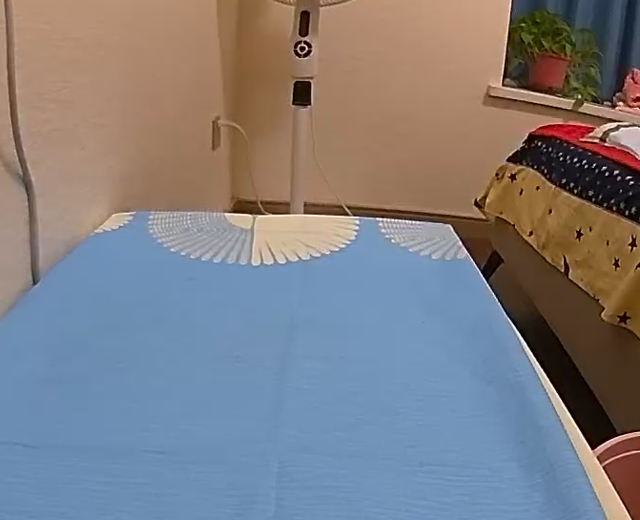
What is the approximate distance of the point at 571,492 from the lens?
0.30 metres

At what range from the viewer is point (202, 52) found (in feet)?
4.09

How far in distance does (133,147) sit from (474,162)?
3.905 ft

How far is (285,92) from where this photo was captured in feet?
5.56

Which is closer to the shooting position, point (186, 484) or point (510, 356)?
point (186, 484)

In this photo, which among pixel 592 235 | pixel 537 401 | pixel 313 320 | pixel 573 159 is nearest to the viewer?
pixel 537 401

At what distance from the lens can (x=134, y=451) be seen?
0.33 m

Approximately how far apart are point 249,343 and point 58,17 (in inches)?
16.09

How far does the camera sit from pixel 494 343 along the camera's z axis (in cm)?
46.5

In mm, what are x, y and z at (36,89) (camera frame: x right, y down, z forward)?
(-278, -184, 525)

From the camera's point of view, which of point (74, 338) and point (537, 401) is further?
point (74, 338)

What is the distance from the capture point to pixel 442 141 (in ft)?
5.71

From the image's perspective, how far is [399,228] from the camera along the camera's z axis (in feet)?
2.46

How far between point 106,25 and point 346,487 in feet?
2.11

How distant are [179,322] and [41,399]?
0.15 metres

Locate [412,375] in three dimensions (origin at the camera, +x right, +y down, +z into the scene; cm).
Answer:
(6.9, 8.6, 43.1)

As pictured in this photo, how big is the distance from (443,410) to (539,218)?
782 mm

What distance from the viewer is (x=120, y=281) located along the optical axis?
1.867 feet

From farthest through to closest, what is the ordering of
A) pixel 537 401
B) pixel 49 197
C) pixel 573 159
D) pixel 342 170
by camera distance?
pixel 342 170 → pixel 573 159 → pixel 49 197 → pixel 537 401

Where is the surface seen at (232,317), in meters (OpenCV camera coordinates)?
(-0.077, 0.049, 0.511)

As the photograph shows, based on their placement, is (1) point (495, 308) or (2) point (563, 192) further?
(2) point (563, 192)

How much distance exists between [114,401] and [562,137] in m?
0.99

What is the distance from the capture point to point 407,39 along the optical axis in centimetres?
163.0
